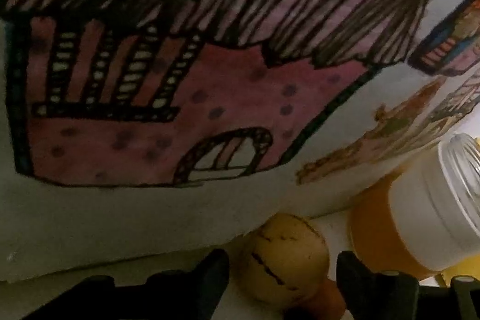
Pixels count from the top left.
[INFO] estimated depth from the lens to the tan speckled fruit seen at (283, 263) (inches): 6.0
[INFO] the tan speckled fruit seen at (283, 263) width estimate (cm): 4.1
